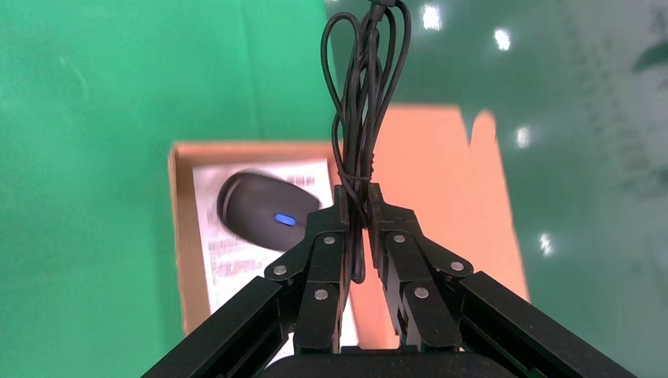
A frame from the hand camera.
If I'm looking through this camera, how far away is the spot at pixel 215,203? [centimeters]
Estimated at 32.6 cm.
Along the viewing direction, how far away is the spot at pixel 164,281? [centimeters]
It's roughly 29.6 cm from the lens.
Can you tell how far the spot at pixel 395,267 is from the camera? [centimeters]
Approximately 9.9 cm.
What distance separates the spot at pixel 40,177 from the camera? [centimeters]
That's 26.4 cm.
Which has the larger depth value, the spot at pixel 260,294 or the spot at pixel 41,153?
My answer is the spot at pixel 41,153.
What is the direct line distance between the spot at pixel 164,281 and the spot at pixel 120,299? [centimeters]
The distance is about 3.4 cm.
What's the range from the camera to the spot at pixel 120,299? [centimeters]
Looks like 27.6 cm.
